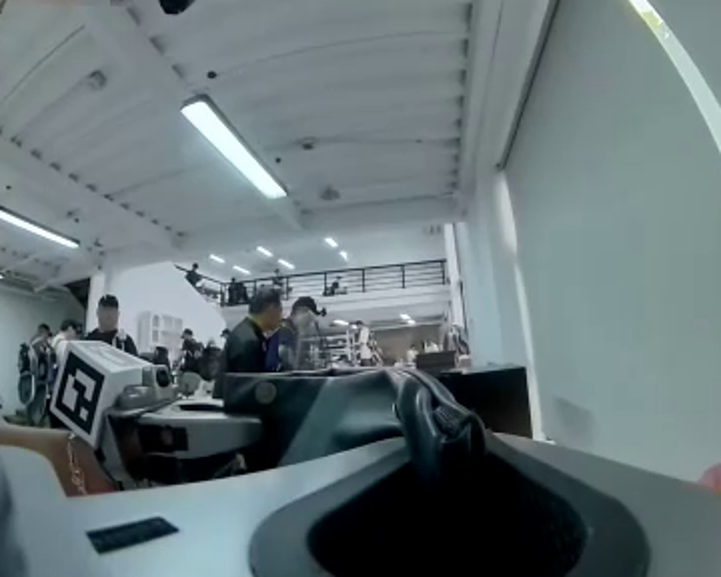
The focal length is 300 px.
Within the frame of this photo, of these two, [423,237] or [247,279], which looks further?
[247,279]

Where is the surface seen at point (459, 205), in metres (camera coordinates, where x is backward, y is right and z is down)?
(-3.176, 1.078, -0.947)

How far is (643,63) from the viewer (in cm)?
45.9

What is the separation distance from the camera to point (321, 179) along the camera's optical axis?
2.988 metres

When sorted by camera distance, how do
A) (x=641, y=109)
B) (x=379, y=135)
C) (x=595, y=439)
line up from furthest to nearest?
1. (x=379, y=135)
2. (x=595, y=439)
3. (x=641, y=109)

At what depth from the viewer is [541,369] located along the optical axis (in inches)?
65.56

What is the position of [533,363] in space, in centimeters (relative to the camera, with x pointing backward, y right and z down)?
(-181.4, 117.2, 54.1)

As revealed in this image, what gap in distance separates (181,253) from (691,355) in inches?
193.64

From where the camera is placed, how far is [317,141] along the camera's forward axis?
2.425 metres

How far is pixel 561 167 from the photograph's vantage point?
1.117 m

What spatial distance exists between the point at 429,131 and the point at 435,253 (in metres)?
1.776

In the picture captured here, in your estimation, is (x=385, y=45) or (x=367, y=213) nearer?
(x=385, y=45)

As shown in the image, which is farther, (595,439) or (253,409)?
(595,439)

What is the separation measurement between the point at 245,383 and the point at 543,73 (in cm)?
172.5

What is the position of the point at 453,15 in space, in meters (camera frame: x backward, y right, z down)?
(-1.272, 0.403, -1.527)

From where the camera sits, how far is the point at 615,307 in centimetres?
80.4

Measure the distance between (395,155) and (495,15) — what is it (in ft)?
5.108

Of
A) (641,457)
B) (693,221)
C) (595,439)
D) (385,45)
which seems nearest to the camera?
(693,221)

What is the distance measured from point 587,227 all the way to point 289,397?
4.026 ft

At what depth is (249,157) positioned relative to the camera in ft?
6.845

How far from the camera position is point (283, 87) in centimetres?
186.5

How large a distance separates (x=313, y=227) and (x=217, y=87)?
1.928 meters

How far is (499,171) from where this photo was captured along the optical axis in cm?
216.8
